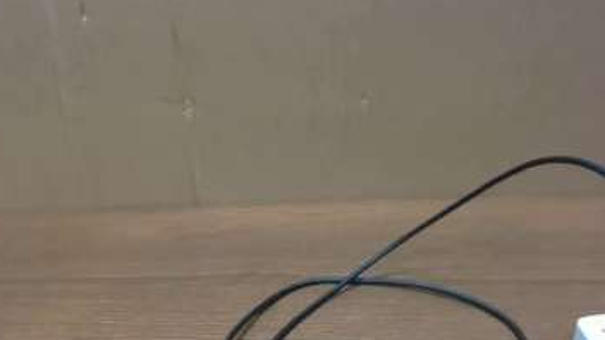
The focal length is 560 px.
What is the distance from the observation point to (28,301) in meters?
0.476

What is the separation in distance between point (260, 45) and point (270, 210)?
0.180 m

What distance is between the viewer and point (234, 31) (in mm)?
592

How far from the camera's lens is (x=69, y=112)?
63.0 cm

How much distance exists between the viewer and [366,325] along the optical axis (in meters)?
0.423

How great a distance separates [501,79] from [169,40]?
1.132 ft

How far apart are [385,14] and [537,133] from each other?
0.658ft

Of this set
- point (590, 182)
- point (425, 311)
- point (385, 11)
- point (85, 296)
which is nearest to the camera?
point (425, 311)

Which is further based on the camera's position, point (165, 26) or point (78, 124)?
point (78, 124)

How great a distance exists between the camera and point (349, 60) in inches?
23.47

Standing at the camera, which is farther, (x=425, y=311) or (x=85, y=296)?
(x=85, y=296)

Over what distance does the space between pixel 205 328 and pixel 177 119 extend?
27.7 cm

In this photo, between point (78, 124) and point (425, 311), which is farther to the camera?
point (78, 124)

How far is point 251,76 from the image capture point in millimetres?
607

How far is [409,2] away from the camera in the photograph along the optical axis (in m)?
0.574

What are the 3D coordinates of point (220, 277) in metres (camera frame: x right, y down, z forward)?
(-0.076, 0.099, 0.502)

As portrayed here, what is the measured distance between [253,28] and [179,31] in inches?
3.12

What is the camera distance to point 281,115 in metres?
0.619

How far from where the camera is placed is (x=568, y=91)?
0.594 metres

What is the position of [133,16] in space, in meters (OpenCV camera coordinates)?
(-0.181, -0.163, 0.592)

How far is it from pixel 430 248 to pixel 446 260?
0.025 meters

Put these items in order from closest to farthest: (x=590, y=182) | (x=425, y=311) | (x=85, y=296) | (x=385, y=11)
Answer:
1. (x=425, y=311)
2. (x=85, y=296)
3. (x=385, y=11)
4. (x=590, y=182)

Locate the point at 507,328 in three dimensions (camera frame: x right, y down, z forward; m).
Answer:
(0.148, 0.116, 0.412)
